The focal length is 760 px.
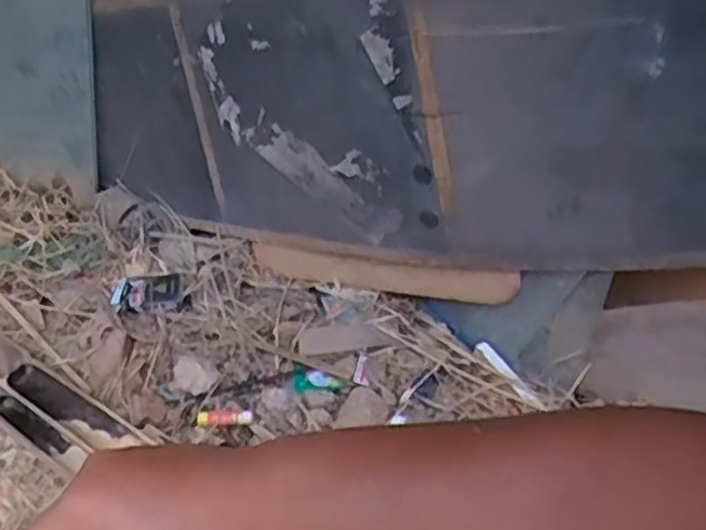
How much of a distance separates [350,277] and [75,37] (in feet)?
2.130

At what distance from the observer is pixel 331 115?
0.979 m

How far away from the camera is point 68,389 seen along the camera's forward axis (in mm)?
1041

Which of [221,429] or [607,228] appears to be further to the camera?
[221,429]

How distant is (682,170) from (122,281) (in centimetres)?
82.5

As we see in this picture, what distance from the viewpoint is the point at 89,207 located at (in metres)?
1.414

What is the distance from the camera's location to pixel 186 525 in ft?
1.130

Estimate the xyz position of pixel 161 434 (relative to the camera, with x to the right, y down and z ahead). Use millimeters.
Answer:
(-258, 228, 1021)

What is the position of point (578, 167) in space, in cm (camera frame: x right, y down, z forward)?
(24.9, -10.8, 84.1)

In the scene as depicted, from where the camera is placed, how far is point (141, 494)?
35.2 centimetres

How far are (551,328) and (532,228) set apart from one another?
14.2 cm

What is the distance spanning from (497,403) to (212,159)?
0.580 m

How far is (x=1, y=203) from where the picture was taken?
4.616ft

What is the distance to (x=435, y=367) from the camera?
3.327ft

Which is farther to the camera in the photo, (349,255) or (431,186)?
(349,255)

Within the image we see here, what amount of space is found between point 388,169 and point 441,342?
255 millimetres

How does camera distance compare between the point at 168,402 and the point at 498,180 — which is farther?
the point at 168,402

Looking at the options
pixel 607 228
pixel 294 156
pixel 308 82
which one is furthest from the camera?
pixel 294 156

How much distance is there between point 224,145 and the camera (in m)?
1.160

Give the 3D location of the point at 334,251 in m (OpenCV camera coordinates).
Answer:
(-0.027, -0.020, 1.105)

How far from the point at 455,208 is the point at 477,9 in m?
0.236

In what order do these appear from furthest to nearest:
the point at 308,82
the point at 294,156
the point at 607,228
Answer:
the point at 294,156 > the point at 308,82 > the point at 607,228

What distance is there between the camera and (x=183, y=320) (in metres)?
1.145
